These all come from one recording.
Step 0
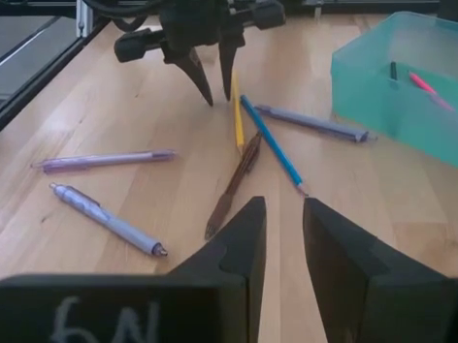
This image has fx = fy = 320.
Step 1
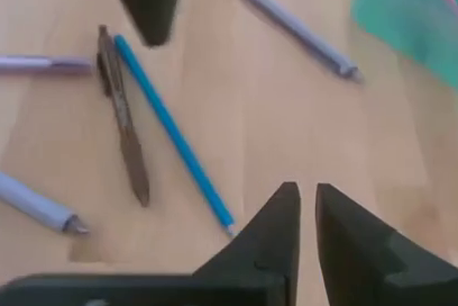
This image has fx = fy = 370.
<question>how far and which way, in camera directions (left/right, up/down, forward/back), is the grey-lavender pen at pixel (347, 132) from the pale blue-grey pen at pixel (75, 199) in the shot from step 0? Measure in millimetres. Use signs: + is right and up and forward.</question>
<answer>[258, 65, 60]</answer>
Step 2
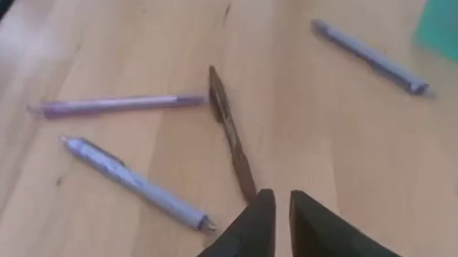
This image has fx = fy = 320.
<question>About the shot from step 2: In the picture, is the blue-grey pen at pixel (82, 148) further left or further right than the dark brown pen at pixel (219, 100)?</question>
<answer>left</answer>
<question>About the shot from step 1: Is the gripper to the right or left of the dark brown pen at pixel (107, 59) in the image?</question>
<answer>right</answer>
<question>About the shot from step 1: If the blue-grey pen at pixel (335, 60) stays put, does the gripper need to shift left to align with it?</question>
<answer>No.</answer>
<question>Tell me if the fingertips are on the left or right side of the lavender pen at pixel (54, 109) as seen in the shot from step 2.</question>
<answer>right</answer>
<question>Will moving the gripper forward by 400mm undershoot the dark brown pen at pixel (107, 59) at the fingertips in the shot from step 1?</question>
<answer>No.</answer>
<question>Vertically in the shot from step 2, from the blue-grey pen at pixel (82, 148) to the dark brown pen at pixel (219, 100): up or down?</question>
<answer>up</answer>
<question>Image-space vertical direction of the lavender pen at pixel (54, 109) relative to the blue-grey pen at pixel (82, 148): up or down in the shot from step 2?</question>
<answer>up</answer>
